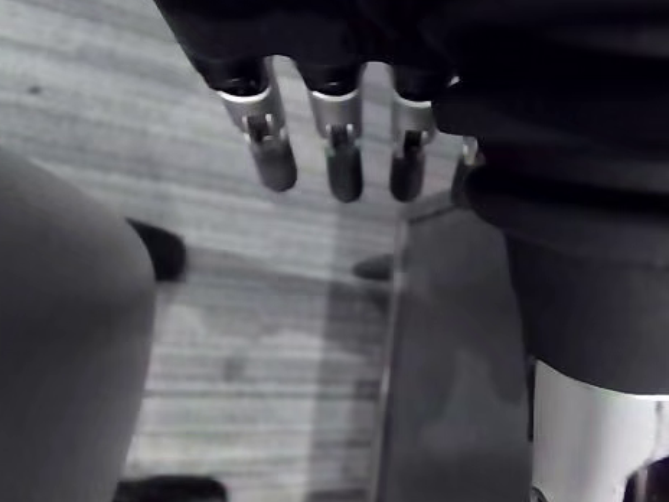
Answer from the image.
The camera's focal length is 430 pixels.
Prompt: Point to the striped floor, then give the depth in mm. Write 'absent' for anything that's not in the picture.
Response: (x=271, y=359), 621 mm

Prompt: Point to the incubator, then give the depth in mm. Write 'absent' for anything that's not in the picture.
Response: absent

